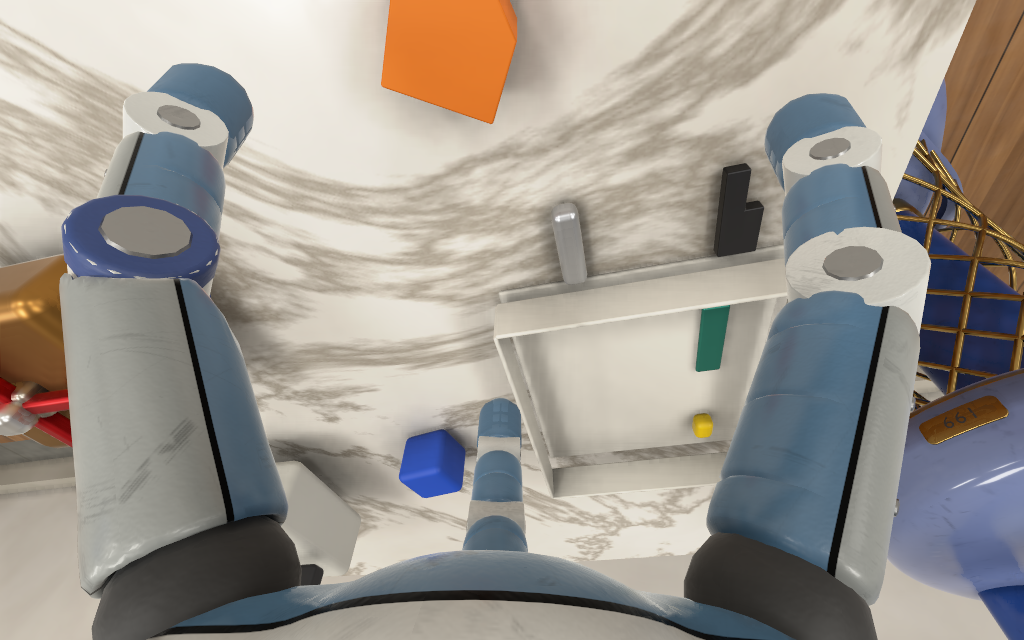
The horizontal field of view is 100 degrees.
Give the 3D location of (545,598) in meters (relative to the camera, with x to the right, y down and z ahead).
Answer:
(0.002, 0.019, 0.030)

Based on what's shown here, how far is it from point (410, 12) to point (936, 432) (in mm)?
521

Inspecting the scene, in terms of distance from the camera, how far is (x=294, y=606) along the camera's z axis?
0.040 metres

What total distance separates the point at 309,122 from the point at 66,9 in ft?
0.328

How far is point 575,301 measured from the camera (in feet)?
0.854

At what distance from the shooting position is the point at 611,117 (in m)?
0.211

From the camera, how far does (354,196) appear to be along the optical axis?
0.793 feet

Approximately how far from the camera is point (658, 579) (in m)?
1.313

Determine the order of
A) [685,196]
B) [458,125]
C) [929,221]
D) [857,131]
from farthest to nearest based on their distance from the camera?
[929,221], [685,196], [458,125], [857,131]

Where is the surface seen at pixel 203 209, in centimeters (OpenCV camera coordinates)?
(-5.4, -1.9, 7.5)

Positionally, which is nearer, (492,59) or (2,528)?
(492,59)

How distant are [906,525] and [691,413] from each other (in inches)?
9.85

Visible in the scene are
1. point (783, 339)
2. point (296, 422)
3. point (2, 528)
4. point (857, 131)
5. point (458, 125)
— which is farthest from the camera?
point (2, 528)

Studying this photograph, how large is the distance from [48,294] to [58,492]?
113.84 inches

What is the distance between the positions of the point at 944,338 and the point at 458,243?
84.1 centimetres

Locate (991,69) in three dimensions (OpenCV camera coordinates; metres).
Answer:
(1.029, -0.538, 0.927)

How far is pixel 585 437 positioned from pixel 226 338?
14.75 inches

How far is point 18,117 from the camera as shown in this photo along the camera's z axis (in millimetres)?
214

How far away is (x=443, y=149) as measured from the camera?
22.3 centimetres

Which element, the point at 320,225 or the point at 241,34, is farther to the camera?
the point at 320,225

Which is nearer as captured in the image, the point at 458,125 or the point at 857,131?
the point at 857,131

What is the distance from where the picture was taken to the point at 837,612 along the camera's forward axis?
0.142 ft

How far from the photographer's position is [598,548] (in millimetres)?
613
